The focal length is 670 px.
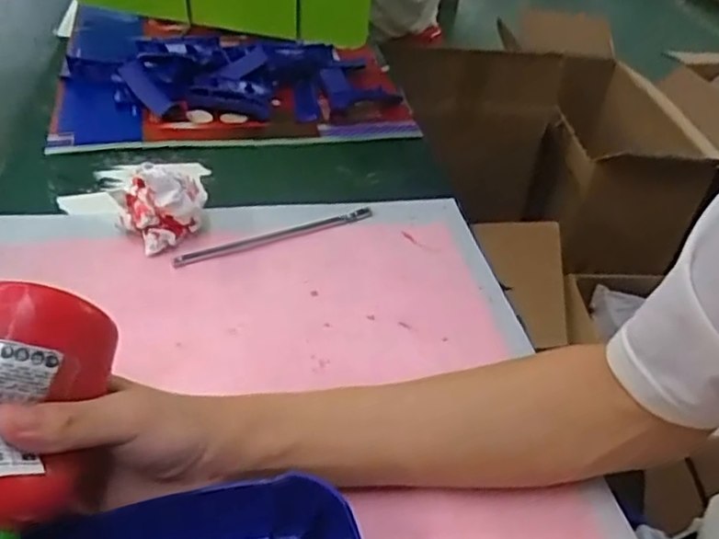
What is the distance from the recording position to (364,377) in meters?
0.453

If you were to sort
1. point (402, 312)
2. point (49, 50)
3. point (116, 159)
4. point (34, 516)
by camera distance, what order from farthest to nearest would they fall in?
point (49, 50) > point (116, 159) > point (402, 312) > point (34, 516)

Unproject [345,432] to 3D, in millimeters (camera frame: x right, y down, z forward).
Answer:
(-8, 87, 359)

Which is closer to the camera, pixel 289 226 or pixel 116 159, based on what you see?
pixel 289 226

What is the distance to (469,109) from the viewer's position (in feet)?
4.370

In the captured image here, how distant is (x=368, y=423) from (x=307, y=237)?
0.765ft

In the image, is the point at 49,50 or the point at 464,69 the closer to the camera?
the point at 49,50

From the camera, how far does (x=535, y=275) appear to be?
1.313 metres

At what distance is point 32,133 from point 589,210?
973 mm

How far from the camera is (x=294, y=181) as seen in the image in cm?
63.2

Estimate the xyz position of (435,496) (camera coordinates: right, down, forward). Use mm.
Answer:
(43, 128, 381)

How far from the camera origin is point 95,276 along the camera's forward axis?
501 millimetres

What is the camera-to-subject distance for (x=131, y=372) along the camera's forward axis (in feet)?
1.426

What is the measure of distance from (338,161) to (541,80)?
0.826 metres

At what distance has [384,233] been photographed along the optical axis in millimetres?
583

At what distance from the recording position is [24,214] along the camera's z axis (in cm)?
54.7

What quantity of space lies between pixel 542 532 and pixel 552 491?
24 millimetres

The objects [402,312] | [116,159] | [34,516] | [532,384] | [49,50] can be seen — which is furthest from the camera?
[49,50]

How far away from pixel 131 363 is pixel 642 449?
0.313 metres

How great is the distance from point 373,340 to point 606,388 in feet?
0.548

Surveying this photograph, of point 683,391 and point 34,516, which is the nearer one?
point 34,516

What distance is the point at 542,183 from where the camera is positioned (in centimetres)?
148.4

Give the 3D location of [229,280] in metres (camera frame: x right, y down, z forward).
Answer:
(-0.100, 0.008, 0.516)
